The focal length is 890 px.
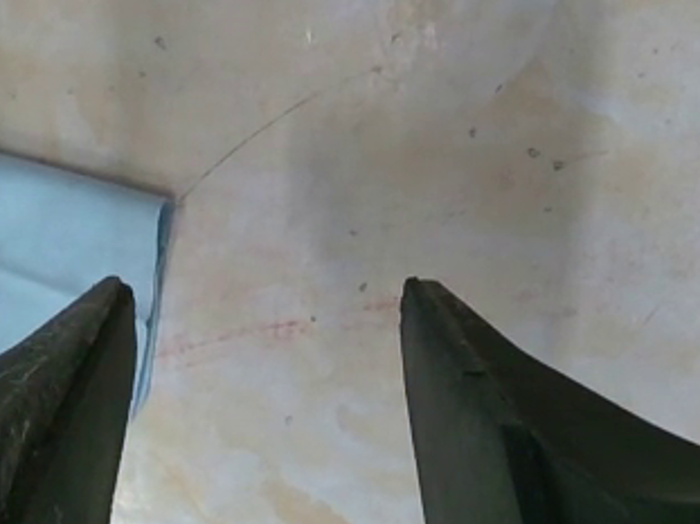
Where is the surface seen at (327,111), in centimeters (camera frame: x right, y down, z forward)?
(-0.5, -3.3, 19.0)

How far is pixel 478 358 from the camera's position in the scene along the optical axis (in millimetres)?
107

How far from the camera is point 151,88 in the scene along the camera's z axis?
0.20 m

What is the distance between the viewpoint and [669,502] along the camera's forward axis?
0.05m

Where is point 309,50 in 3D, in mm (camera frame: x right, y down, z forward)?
(-9, -46, 186)

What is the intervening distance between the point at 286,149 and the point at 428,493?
0.09 metres

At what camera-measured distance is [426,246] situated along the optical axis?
7.59 inches

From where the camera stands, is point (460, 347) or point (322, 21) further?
point (322, 21)

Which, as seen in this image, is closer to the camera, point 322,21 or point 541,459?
point 541,459

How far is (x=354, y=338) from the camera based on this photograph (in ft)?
0.67

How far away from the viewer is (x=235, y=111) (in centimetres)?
19.5

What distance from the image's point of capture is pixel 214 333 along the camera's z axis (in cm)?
21.4

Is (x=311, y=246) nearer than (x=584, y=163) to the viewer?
No

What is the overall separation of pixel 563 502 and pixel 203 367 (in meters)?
0.16

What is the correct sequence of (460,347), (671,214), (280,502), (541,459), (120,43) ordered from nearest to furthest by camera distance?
1. (541,459)
2. (460,347)
3. (671,214)
4. (120,43)
5. (280,502)

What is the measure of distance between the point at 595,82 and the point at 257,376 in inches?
4.04

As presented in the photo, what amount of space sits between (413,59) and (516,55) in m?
0.02

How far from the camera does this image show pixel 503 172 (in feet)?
0.60

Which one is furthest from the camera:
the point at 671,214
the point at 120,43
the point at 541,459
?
the point at 120,43

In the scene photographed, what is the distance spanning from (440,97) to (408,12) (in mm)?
19

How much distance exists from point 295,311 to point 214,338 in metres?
0.02

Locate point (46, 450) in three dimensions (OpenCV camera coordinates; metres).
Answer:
(-0.031, 0.019, 0.091)

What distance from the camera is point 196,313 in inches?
8.41
